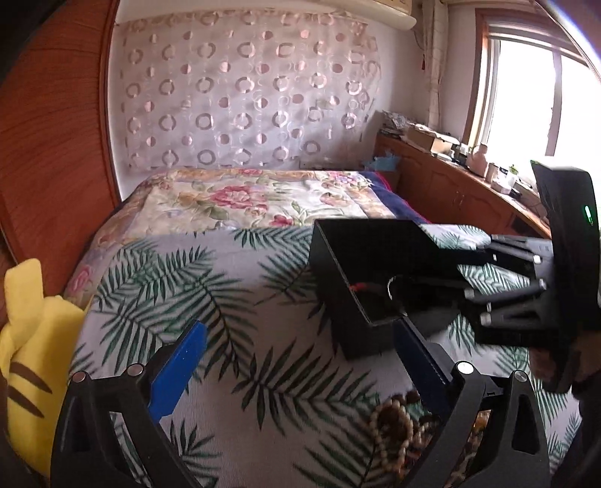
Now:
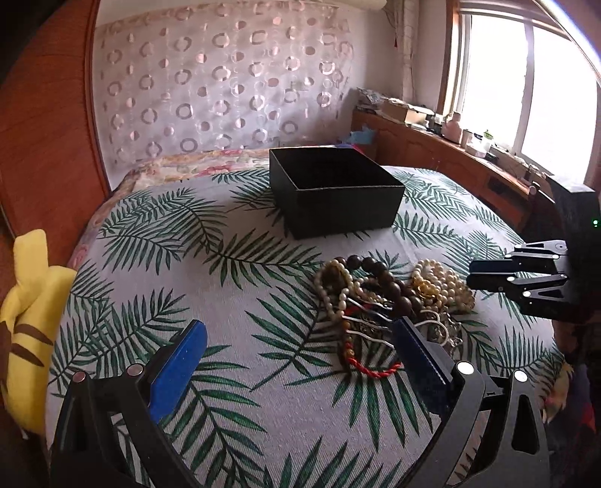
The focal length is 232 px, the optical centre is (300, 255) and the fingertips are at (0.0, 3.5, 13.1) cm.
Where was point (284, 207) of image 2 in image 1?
[330, 303]
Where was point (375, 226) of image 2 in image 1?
[433, 332]
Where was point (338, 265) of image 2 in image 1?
[398, 408]
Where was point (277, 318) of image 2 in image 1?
[328, 469]
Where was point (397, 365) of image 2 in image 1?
out of view
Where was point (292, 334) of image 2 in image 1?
[343, 485]
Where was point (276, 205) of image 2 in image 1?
[319, 298]
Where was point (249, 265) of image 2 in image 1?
[292, 401]
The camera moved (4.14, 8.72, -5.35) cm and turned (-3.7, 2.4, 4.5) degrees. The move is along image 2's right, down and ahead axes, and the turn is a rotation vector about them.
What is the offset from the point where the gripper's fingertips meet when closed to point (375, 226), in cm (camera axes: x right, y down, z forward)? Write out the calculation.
Match in image 1: (433, 332)
Lens distortion: too large to triangulate
Depth by eye: about 25.5 cm
Right of the camera: about 8.7 cm
Down from the camera: about -3.3 cm
Offset = (right, down, depth) - fingertips = (8.7, -3.3, 25.5) - (0.0, 3.5, 13.1) = (8.7, -6.8, 12.4) cm
Between the fingers? no
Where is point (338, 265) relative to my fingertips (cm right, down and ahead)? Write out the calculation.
Match in image 1: (398, 408)
Lens distortion: too large to triangulate
Depth by eye: about 19.0 cm
Right of the camera = (x - centre x) * depth / focal length = (338 - 300) * 19.0 / 232 = 3.1 cm
Down from the camera = (y - centre y) * depth / focal length = (265 - 255) * 19.0 / 232 = 0.8 cm
Offset = (right, down, depth) - fingertips = (3.1, 0.8, 19.0) - (0.0, 3.5, 13.1) = (3.1, -2.7, 5.9) cm
Between the fingers? no
